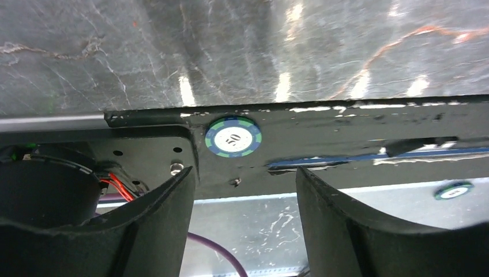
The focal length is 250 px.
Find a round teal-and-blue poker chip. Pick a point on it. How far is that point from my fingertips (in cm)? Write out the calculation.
Where the fingertips would meet: at (245, 170), depth: about 14.9 cm
Round teal-and-blue poker chip: at (233, 135), depth: about 17.4 cm
Ahead = object depth - fingertip depth = 17.4 - 14.9 = 2.5 cm
Right of the fingertips: about -0.9 cm
Down from the fingertips: about -2.1 cm
Distance = sqrt(ahead^2 + right^2 + down^2) = sqrt(2.5^2 + (-0.9)^2 + (-2.1)^2) = 3.4 cm
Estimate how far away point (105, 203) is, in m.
0.24
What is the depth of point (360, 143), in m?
0.20
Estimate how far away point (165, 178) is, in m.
0.20
